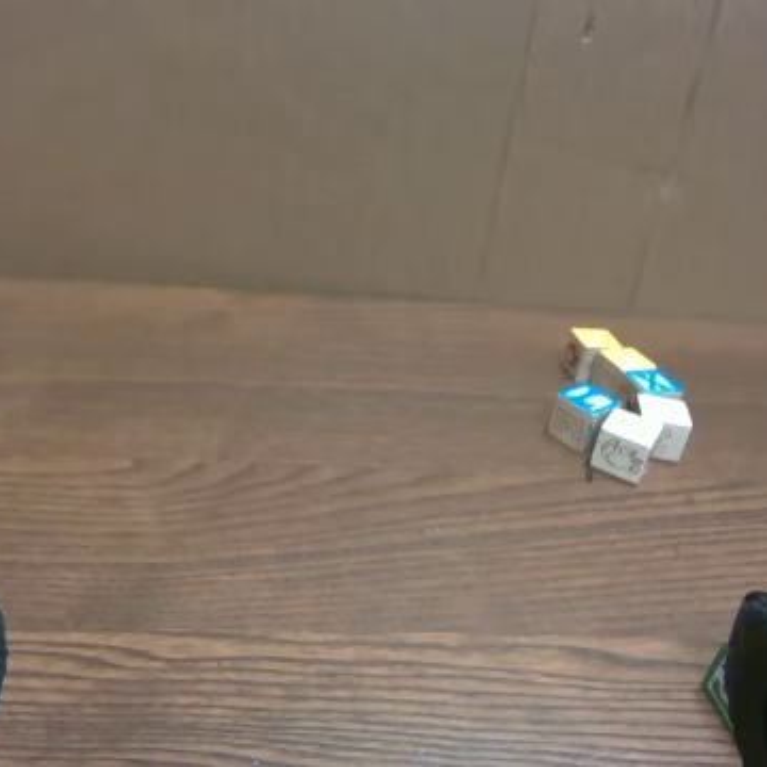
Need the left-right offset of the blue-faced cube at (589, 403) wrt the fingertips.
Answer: 14.3cm to the right
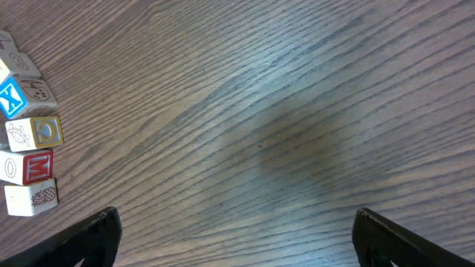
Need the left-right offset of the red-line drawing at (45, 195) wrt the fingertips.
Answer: 19.7cm to the left
